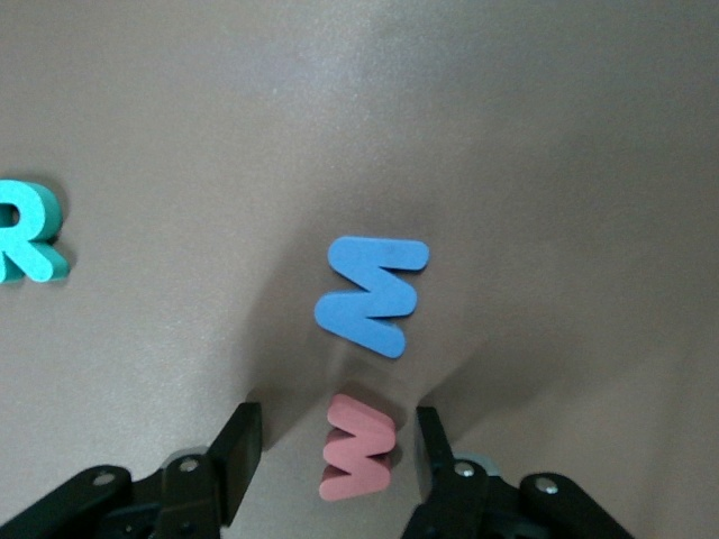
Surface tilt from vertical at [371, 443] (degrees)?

88

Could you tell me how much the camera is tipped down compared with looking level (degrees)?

83

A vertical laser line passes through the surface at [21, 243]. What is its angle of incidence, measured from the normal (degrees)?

1

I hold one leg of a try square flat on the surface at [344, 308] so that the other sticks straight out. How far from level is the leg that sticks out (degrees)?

89

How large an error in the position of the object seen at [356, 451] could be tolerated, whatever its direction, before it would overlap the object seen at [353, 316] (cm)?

2

